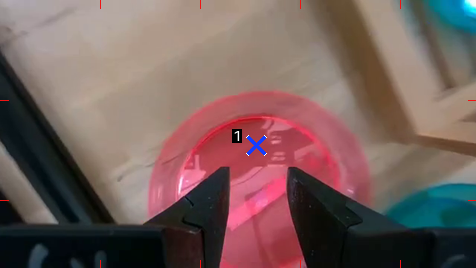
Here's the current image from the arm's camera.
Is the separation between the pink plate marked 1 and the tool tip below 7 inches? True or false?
true

